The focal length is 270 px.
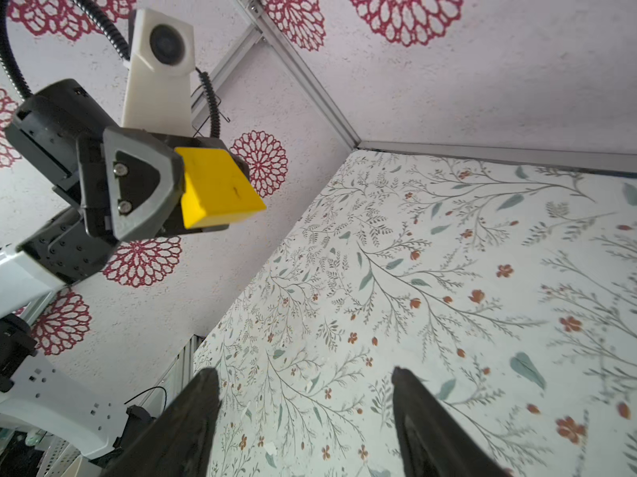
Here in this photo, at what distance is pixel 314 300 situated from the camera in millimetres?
514

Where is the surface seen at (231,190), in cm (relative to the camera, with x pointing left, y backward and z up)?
(4.1, -12.3, 2.1)

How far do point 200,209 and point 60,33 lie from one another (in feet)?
2.32

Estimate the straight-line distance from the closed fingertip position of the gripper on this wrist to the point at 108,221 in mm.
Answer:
169

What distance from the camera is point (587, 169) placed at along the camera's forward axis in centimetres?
32.0

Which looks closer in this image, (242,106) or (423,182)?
(423,182)

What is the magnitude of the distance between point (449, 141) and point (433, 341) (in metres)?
0.36

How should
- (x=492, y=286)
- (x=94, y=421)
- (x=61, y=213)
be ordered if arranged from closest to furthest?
(x=61, y=213)
(x=492, y=286)
(x=94, y=421)

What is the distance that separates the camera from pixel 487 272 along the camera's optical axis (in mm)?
329

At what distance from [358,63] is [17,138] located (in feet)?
1.69

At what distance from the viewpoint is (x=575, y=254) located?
282mm

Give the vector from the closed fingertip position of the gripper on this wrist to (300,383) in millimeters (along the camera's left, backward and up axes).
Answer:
(24, -333, -167)

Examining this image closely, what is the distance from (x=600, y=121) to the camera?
317mm

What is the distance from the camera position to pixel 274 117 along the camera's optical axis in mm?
707

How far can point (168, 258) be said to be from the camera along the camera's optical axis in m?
0.71

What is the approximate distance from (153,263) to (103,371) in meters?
0.34

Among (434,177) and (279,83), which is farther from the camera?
(279,83)

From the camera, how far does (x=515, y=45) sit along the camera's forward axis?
0.31 metres

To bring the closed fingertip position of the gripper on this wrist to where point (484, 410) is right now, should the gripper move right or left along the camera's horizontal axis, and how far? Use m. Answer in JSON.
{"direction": "right", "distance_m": 0.162}

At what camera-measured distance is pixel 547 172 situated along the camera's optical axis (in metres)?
0.35

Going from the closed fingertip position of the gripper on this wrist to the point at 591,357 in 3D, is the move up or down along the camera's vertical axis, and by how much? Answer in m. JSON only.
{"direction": "down", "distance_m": 0.045}

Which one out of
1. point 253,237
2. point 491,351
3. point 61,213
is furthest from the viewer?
point 253,237

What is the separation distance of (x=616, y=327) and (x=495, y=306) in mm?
87

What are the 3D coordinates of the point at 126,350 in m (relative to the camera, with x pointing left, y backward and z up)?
(0.554, -0.746, -0.302)

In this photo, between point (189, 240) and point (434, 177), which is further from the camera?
point (189, 240)

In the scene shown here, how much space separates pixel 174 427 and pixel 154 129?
188mm

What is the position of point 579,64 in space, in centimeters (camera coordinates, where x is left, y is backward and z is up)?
(-27.1, -28.8, 17.1)
